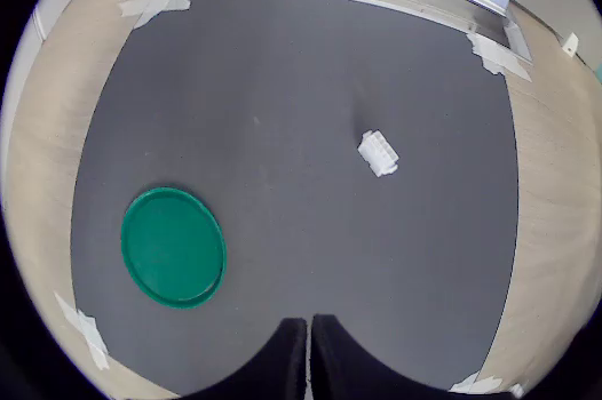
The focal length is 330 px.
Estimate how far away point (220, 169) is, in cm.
21.3
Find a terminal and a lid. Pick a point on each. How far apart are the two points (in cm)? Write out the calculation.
Terminal: at (379, 152), depth: about 20.4 cm
Lid: at (173, 246), depth: about 19.0 cm
Gap in the image plane: about 15.1 cm
Depth gap = 20.4 - 19.0 = 1.4 cm
Total distance = sqrt(gap in the image plane^2 + depth gap^2) = sqrt(15.1^2 + 1.4^2) = 15.2 cm
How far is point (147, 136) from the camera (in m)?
0.214
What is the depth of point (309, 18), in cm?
26.3
